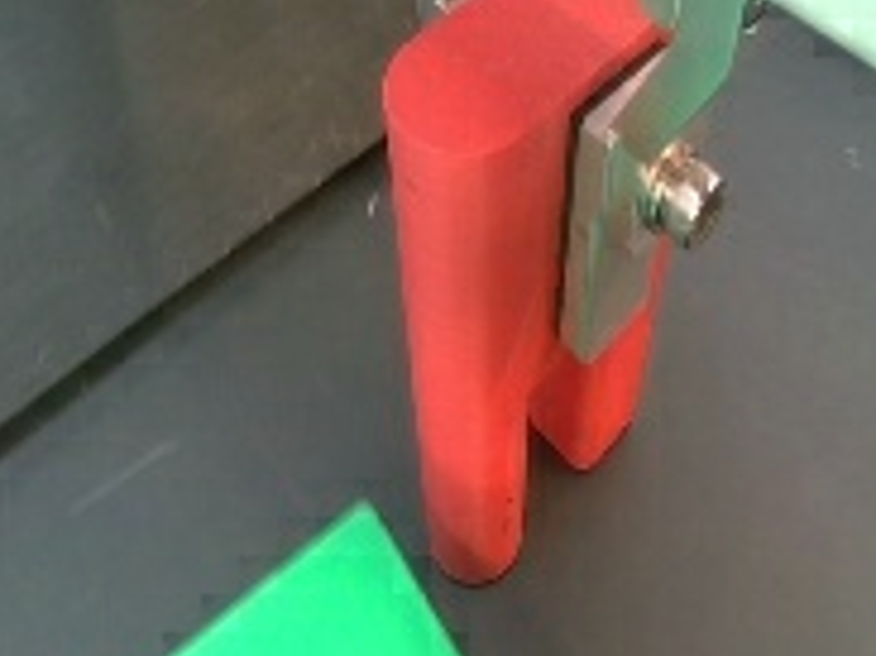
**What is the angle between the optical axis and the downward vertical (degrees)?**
42°

